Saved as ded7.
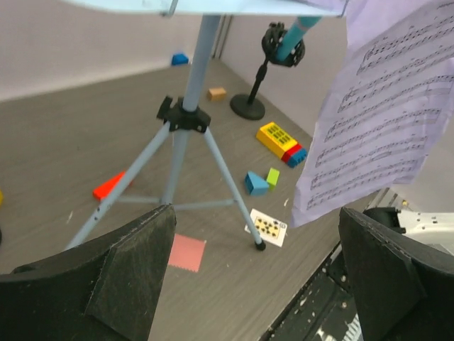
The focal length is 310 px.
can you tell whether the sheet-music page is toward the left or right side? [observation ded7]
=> right
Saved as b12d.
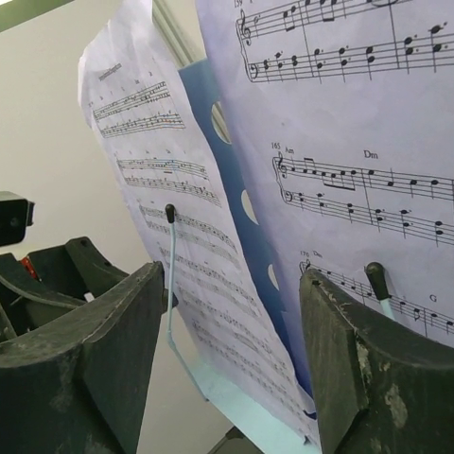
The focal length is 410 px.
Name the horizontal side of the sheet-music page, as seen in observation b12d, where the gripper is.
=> right
